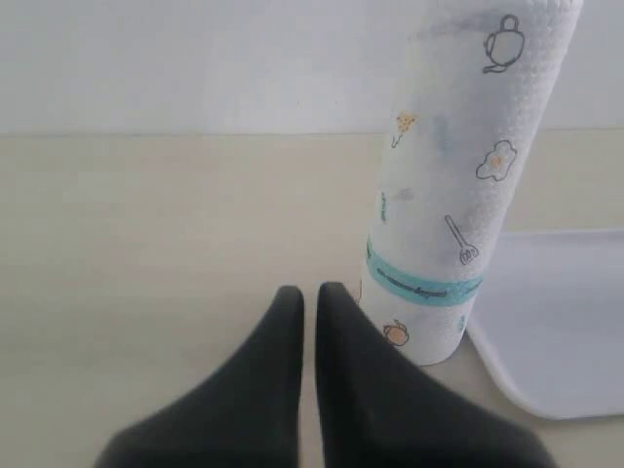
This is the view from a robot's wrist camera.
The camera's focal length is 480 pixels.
Do I correct left or right to get aligned with the roll @ 458,185?
Answer:
right
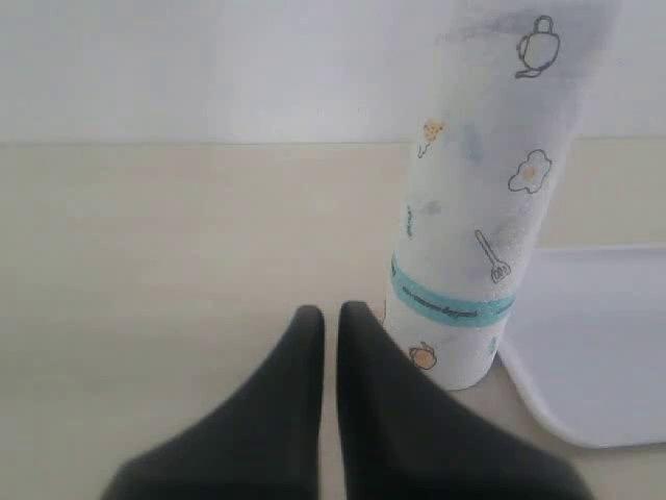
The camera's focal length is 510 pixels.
Do I correct left or right to get aligned with the roll @ 474,219?
Answer:
right
